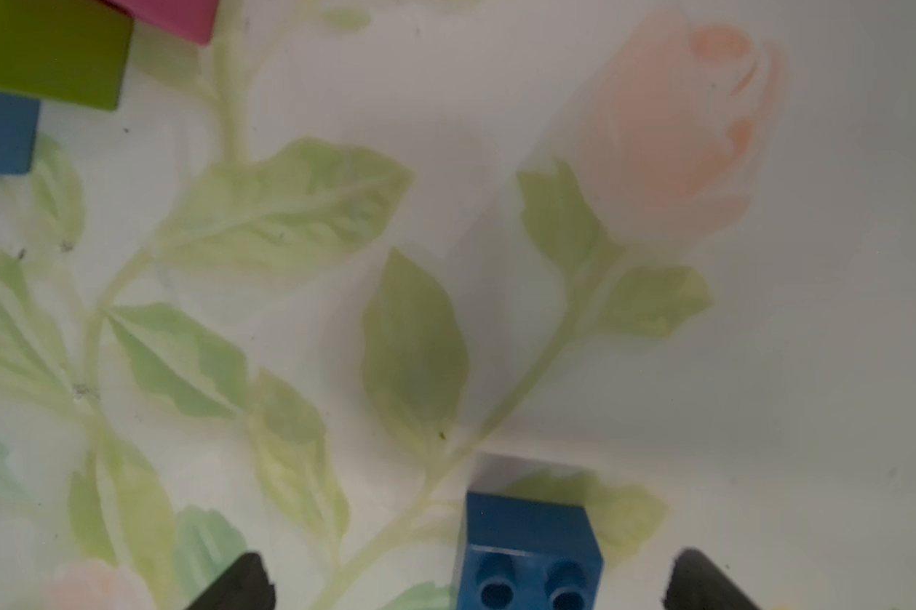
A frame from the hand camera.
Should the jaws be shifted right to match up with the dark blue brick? Yes
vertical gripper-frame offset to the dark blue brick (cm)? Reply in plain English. In the gripper frame, the dark blue brick's up/down displacement from the approach line is 1.9 cm down.
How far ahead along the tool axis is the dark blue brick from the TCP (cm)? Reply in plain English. The along-axis distance from the fingertips to the dark blue brick works out to 1.1 cm.
